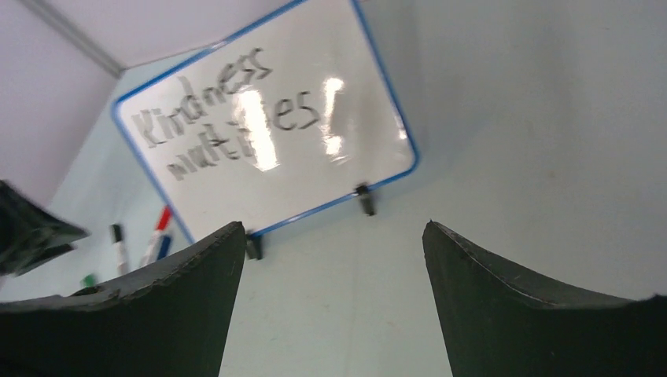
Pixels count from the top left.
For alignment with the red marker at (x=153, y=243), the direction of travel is left.
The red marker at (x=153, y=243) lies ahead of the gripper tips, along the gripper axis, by 16.9 cm.
